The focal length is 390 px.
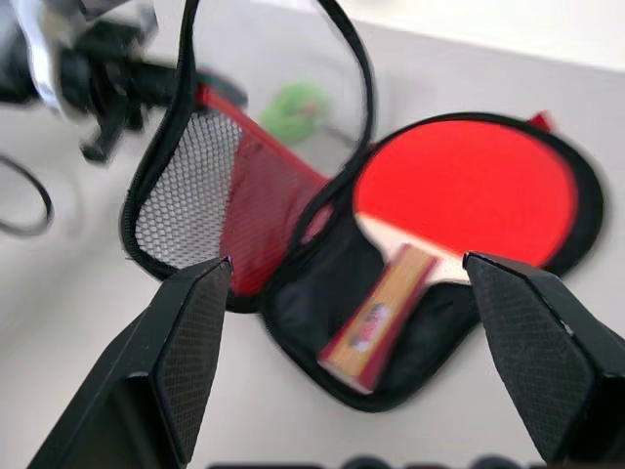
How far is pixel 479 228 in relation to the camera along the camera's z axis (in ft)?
0.934

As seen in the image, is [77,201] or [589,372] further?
[77,201]

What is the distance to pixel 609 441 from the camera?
0.061m

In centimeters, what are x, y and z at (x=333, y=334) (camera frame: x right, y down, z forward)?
(1.7, 6.6, 25.3)

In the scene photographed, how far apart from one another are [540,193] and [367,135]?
0.153 metres

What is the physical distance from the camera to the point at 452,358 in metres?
0.243

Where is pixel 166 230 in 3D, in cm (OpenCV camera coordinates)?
(-8.3, -0.2, 22.7)

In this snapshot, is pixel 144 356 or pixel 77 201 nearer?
pixel 144 356

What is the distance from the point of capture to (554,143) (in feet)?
1.069

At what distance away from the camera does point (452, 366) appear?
23.9cm

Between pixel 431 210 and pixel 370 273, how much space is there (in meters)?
0.074

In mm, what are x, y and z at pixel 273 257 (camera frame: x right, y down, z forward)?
(-25, 18, 296)

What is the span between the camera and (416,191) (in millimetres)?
314

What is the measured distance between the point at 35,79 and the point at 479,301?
280 mm

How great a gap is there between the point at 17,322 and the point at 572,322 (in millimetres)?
393

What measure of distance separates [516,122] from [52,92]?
367 mm

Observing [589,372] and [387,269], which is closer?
[589,372]

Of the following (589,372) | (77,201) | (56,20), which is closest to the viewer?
(589,372)

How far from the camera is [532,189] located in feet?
0.980

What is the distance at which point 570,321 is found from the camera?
0.067 m

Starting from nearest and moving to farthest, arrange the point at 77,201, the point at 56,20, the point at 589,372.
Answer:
the point at 589,372
the point at 56,20
the point at 77,201

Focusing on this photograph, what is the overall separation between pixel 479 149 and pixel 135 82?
276mm

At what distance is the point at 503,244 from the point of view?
0.273 m
